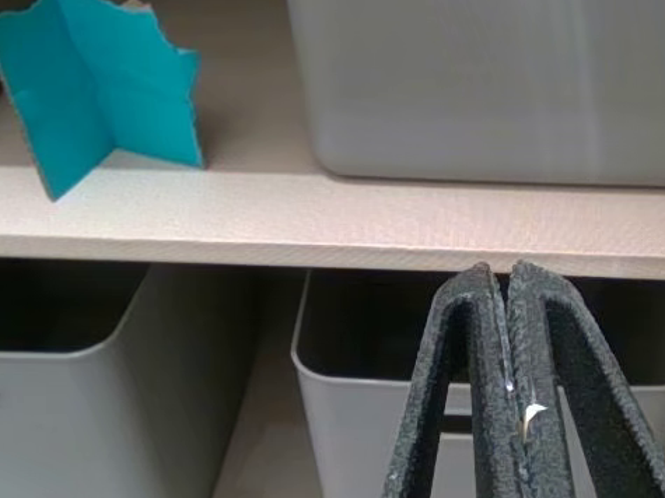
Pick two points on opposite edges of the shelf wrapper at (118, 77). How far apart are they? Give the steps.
Actual size ≈ 9.8 cm
Endpoints: (11, 102), (196, 60)
Size in the image = √((196 − 11)² + (102 − 60)²) = 190 px
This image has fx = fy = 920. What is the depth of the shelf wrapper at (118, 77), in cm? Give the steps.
Depth = focal length × actual size / size in the image = 920 × 9.8 / 190 = 47.5 cm
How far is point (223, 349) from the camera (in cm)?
83.4
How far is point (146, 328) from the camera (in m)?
0.633
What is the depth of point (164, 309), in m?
0.667
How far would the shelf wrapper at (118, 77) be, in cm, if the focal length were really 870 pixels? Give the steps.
Depth = focal length × actual size / size in the image = 870 × 9.8 / 190 = 44.9 cm
